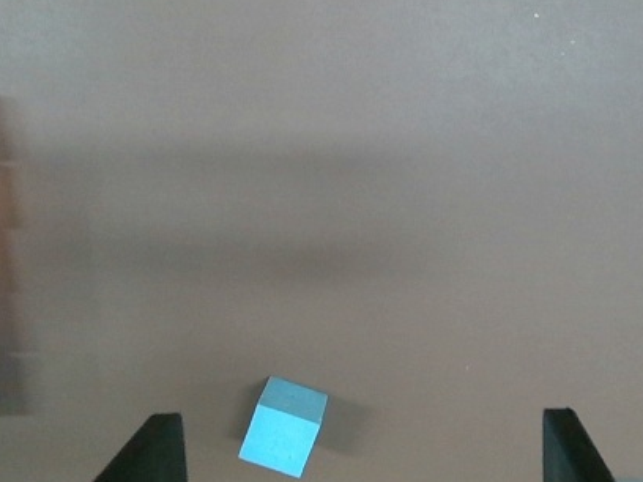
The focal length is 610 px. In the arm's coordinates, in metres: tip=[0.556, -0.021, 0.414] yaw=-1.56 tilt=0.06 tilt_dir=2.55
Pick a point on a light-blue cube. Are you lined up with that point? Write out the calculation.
Light-blue cube: at (287, 418)
Spot straight below the gripper: (404, 185)
Error right in the picture: about -0.108 m
Error up in the picture: about -0.206 m
Picture right, in the arm's axes = (cos(yaw), sin(yaw)) = (cos(-1.56), sin(-1.56)) = (0.011, -1.000)
Picture up, in the arm's axes = (-sin(yaw), cos(yaw)) = (1.000, 0.011)
Move = error right * picture right + error up * picture up = -0.108 * (0.011, -1.000) + (-0.206) * (1.000, 0.011) = (-0.207, 0.106) m
New position = tip + move = (0.556, -0.021) + (-0.207, 0.106) = (0.349, 0.085) m
Length of the move = sqrt((-0.207)^2 + 0.106^2) = 0.233 m
Lined up (within 0.02 m)? 0.233 >= 0.02, so no
